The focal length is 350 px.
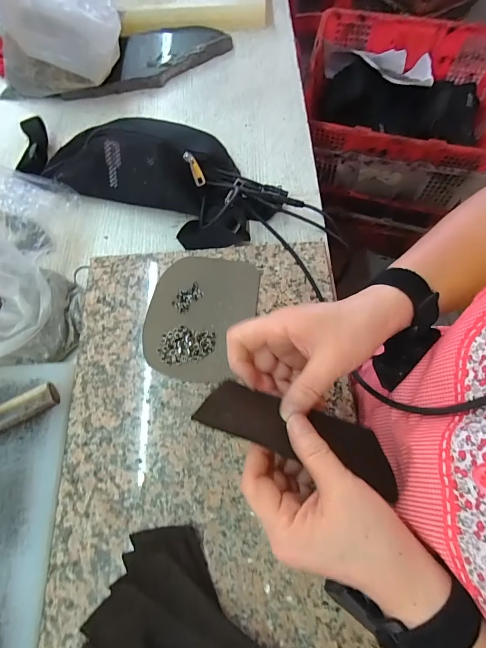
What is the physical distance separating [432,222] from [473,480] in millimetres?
1102

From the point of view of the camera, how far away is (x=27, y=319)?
0.379 meters

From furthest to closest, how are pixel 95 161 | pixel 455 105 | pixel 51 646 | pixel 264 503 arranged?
pixel 455 105 > pixel 95 161 > pixel 51 646 > pixel 264 503

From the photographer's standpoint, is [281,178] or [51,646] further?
[281,178]

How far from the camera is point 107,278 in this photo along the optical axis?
17.04 inches

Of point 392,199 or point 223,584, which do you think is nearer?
point 223,584

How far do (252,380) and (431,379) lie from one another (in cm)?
13.1

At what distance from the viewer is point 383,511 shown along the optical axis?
0.709ft

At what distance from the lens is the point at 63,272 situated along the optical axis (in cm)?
47.6

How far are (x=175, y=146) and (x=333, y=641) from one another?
0.529 m

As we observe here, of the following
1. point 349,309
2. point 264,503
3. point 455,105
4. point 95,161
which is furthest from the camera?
point 455,105

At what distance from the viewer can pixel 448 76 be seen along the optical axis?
0.979 m

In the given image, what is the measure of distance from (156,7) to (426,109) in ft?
2.153

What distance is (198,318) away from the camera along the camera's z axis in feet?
1.319

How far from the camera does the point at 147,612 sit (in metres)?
0.283

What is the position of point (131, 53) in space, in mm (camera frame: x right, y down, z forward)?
(-206, -499, 655)

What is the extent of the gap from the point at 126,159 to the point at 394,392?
415 mm

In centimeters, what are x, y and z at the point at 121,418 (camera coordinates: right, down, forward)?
(-12.5, 9.8, 36.4)

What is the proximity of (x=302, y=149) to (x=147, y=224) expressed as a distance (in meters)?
0.263

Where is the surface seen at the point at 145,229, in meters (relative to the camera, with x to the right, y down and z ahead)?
(-0.137, -0.133, 0.495)

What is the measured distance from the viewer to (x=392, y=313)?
10.56 inches

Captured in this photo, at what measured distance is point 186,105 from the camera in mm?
596

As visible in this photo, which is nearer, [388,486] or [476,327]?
[476,327]
